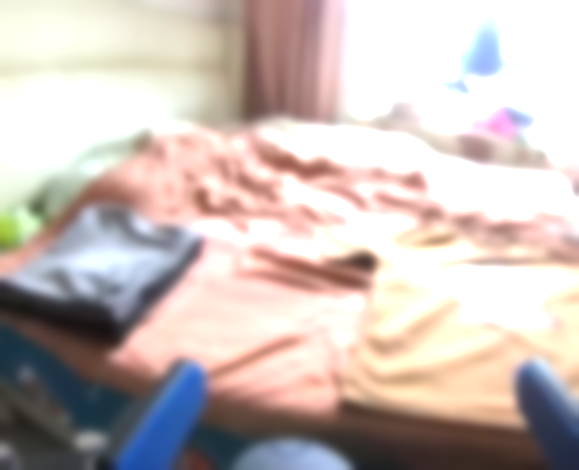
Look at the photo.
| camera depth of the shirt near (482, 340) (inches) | 19 |
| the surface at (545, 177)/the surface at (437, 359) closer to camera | surface at (437, 359) |
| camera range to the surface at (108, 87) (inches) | 40 |
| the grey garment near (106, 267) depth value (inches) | 19 |
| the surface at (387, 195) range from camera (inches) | 41 |
